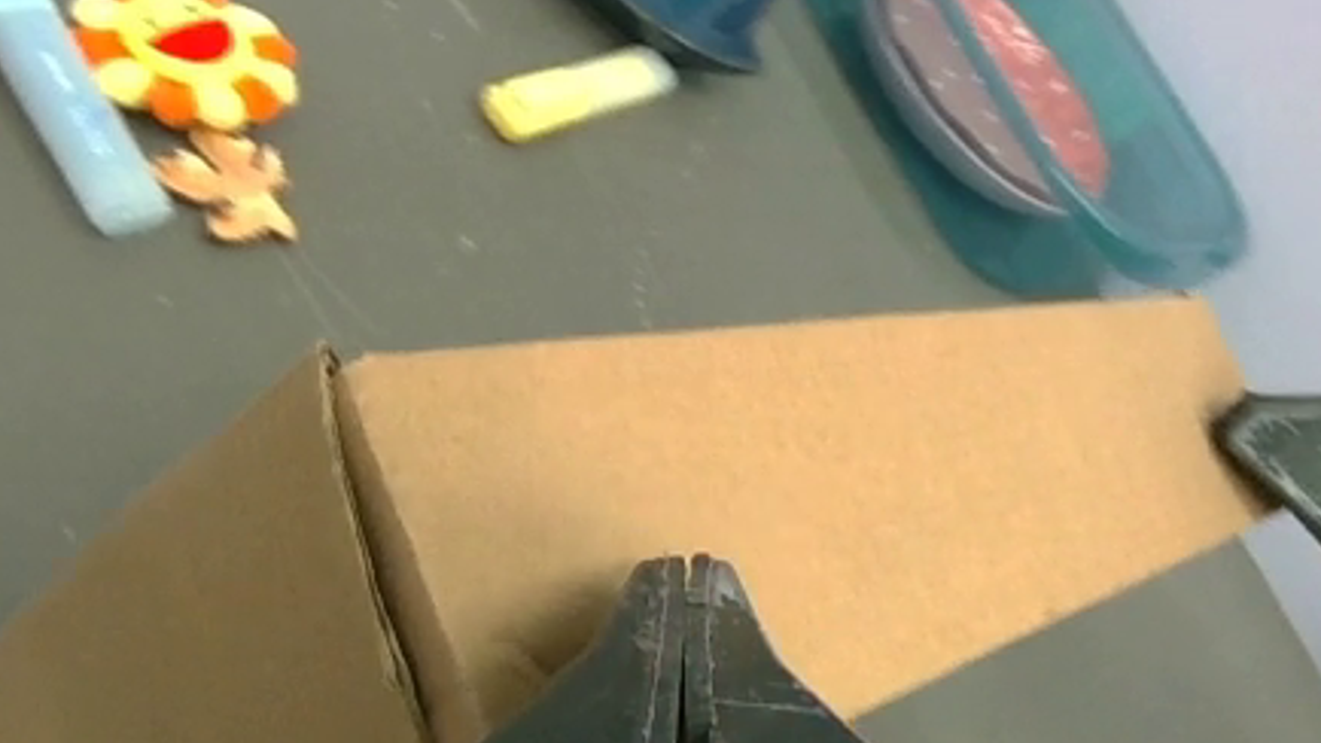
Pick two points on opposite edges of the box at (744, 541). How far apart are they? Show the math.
Actual size ≈ 26.0 cm
Edges: (52, 586), (1258, 509)
Apparent size = √((1258 − 52)² + (586 − 509)²) = 1208 px
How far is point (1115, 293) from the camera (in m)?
0.68
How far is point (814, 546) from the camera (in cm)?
17.4
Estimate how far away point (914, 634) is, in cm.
18.1
